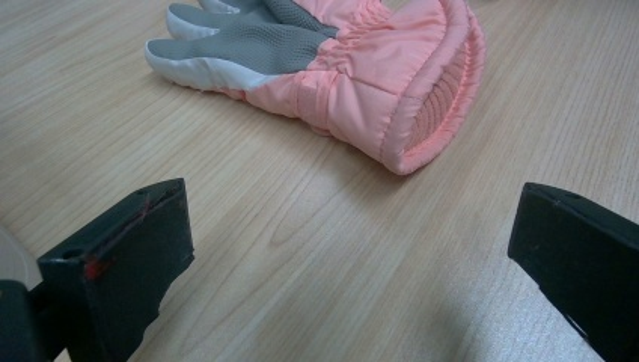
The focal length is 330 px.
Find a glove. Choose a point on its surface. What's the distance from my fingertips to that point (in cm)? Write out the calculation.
Where the fingertips would meet: pixel (347, 203), depth ≈ 11.4 cm
Glove: pixel (362, 70), depth ≈ 14.0 cm
Ahead = object depth - fingertip depth = 14.0 - 11.4 = 2.6 cm
Right of the fingertips ≈ 0.9 cm
Down from the fingertips ≈ -5.5 cm
Straight-line distance = sqrt(ahead^2 + right^2 + down^2) = sqrt(2.6^2 + 0.9^2 + (-5.5)^2) = 6.1 cm
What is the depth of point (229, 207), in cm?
15.0
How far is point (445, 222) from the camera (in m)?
0.135
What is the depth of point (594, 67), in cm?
18.2
